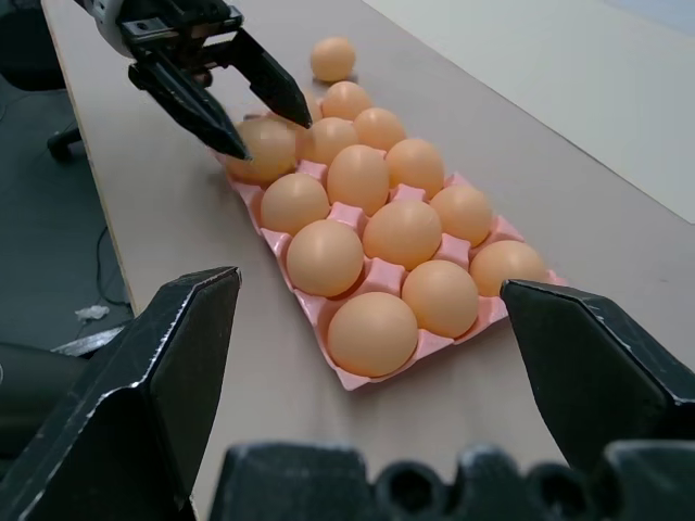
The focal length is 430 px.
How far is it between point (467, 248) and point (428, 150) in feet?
0.265

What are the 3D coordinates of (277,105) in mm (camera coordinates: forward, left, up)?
(299, 45, 107)

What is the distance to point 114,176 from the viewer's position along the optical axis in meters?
0.315

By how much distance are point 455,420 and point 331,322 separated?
75 millimetres

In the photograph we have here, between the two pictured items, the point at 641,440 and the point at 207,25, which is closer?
the point at 641,440

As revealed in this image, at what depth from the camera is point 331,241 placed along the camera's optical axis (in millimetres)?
224

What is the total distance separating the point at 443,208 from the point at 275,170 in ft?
0.359

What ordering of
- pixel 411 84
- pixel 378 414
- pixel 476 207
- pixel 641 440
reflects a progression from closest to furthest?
pixel 641 440
pixel 378 414
pixel 476 207
pixel 411 84

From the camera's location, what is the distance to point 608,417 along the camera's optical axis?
0.218 ft

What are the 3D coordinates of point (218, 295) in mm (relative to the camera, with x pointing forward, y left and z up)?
(86, 25, -7)

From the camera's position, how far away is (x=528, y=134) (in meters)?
0.388

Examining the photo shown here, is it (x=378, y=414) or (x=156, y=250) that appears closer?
(x=378, y=414)

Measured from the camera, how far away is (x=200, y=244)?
276 millimetres

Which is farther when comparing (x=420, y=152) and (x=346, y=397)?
(x=420, y=152)

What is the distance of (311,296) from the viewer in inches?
8.76

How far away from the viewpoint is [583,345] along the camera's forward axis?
0.236 feet

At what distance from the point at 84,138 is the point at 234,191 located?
0.146m

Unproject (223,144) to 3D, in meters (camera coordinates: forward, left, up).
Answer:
(0.243, 0.067, 0.065)

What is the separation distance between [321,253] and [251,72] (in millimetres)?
159

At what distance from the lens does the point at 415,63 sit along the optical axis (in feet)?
1.570

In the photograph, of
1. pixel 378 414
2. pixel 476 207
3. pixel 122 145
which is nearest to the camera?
pixel 378 414

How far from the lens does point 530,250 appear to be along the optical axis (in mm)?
239
